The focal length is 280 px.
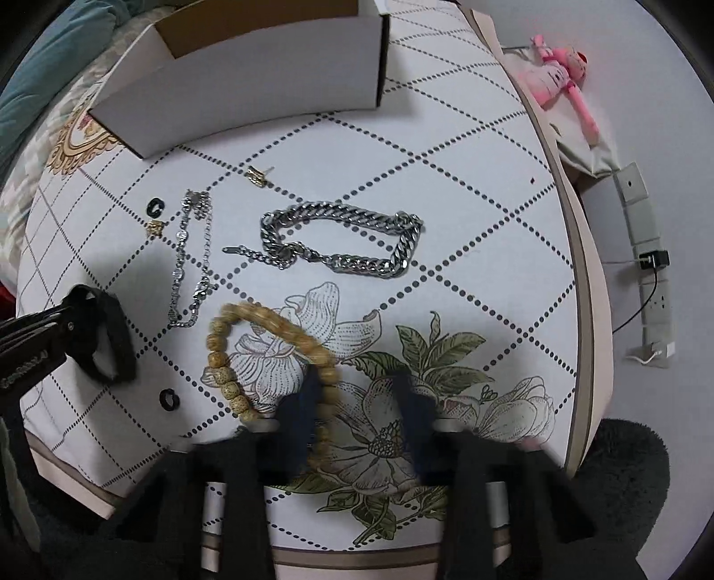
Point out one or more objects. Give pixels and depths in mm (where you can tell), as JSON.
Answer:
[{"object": "fine silver chain", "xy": [193, 263]}, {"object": "heavy silver curb-link chain", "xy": [338, 241]}, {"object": "white open-topped cardboard box", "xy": [250, 75], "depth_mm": 105}, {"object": "tan wooden bead bracelet", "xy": [222, 358]}]

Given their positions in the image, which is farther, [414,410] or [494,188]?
[494,188]

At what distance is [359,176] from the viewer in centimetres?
13.7

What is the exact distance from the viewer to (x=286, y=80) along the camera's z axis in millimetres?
113

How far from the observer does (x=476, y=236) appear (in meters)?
0.134

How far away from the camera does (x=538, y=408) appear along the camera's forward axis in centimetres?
12.5

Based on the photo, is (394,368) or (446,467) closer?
(446,467)

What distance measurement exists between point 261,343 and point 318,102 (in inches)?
5.59

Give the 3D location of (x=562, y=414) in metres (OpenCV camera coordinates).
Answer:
(0.128, 0.069, 0.125)

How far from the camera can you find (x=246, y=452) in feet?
0.226

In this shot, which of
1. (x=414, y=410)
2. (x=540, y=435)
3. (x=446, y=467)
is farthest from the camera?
(x=540, y=435)

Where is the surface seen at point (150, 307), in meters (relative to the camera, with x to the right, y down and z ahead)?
(-0.120, 0.003, 0.131)

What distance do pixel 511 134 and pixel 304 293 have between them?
17.0 centimetres

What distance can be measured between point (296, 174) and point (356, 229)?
4.7 cm

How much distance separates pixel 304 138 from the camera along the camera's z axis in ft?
0.457

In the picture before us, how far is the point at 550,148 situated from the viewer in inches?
6.07

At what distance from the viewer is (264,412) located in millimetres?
126

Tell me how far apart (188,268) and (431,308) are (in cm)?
13.0
